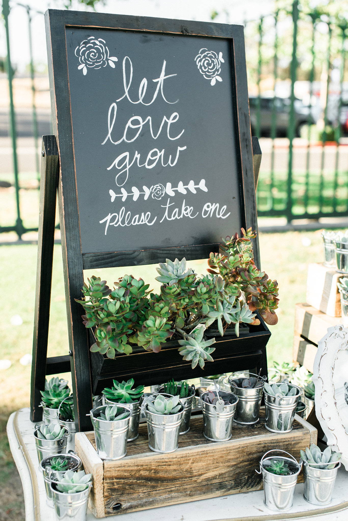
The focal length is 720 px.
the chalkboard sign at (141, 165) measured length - 681 mm
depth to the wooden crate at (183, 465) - 1027 mm
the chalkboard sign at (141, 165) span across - 349 mm
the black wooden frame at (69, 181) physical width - 315 mm
